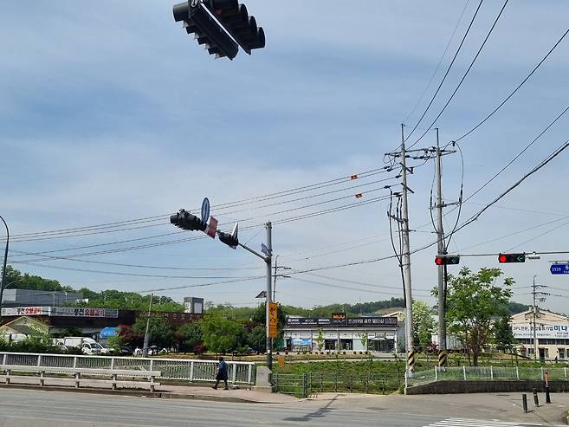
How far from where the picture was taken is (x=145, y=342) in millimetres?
70700

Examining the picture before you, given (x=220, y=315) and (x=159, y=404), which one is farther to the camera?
(x=220, y=315)

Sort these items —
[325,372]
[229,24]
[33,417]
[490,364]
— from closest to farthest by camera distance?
[229,24] → [33,417] → [325,372] → [490,364]

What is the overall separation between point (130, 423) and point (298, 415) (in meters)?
6.05

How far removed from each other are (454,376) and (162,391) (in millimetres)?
17122

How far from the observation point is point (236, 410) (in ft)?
65.5

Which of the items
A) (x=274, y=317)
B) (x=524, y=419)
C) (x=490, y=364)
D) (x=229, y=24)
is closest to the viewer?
(x=229, y=24)

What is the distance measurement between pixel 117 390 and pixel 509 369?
925 inches

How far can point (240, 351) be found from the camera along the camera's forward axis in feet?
253

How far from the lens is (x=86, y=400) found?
2238 centimetres

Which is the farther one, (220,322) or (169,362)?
(220,322)

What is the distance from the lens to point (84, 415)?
56.4 ft

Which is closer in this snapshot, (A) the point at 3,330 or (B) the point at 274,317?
(B) the point at 274,317

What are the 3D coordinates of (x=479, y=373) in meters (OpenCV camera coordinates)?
(11.54, 9.49, 34.43)

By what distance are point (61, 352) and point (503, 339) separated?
36867mm

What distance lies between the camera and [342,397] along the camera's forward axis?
1120 inches

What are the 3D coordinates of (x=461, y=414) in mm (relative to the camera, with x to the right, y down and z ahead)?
(6794, 7727, 22354)

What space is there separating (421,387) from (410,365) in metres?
1.46

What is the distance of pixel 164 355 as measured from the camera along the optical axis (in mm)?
72448

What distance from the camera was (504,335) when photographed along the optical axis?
51579 millimetres

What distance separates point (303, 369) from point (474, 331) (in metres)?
16.7

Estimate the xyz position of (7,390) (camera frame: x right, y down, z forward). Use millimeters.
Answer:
(-12489, 7962, 26212)

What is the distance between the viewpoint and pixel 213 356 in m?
74.3
